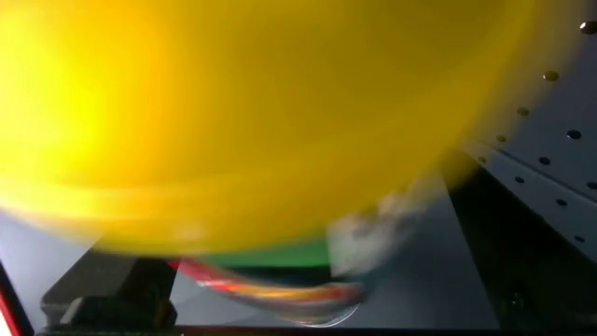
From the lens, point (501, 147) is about 194 millimeters away.
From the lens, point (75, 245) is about 248 millimeters away.
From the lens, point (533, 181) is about 193 millimeters away.
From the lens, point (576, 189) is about 179 millimeters away.
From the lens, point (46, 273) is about 236 millimeters away.
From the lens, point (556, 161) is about 176 millimeters away.
